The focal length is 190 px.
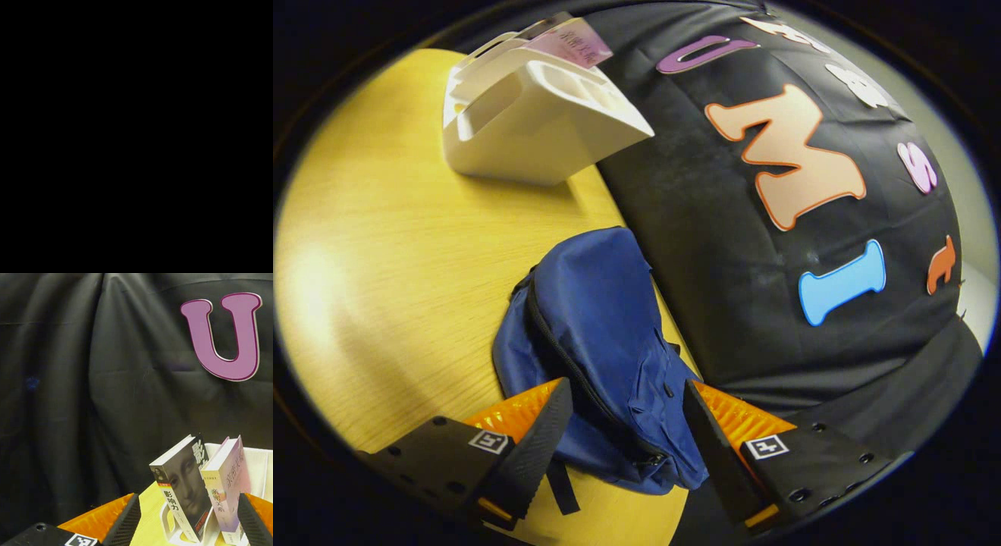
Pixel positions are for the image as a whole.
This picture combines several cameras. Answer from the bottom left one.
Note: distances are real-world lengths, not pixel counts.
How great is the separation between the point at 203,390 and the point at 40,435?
58.5cm

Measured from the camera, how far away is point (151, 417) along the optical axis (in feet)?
2.289

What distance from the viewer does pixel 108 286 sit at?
60.9cm

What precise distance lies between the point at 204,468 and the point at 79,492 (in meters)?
0.595

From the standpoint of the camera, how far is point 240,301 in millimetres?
329

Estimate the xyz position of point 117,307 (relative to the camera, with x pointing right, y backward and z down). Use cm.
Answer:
(-9.7, -61.4, -42.0)

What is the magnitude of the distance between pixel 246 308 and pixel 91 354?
0.510 meters

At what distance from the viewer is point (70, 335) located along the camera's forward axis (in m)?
0.597

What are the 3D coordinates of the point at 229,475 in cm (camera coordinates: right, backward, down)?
(14.3, -25.9, 12.1)

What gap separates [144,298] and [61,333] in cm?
33.1

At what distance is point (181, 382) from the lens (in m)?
0.630

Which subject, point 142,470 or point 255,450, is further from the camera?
point 142,470

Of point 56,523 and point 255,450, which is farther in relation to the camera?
point 56,523

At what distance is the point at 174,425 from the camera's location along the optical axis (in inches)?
27.87

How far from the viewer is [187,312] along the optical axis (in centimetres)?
52.9

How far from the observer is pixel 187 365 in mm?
597

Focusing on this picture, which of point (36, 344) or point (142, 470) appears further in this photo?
point (142, 470)
